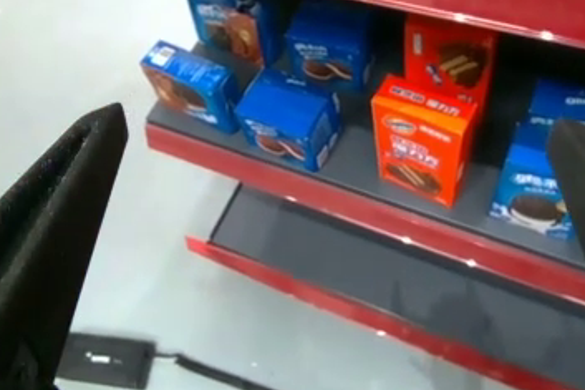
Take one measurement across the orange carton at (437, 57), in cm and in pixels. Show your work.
True span ≈ 10.3 cm
Edges: (405, 51), (492, 69)
Span in pixels = √((492 − 405)² + (69 − 51)²) = 89 px
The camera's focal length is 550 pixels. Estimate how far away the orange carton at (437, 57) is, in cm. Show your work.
Distance = focal length × true span ÷ span in pixels = 550 × 10.3 ÷ 89 = 63.7 cm
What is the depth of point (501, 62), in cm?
75.3
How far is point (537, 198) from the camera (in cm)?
58.5
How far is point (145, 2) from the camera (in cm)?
175.7
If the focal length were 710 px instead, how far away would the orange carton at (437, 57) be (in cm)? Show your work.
Distance = focal length × true span ÷ span in pixels = 710 × 10.3 ÷ 89 = 82.2 cm
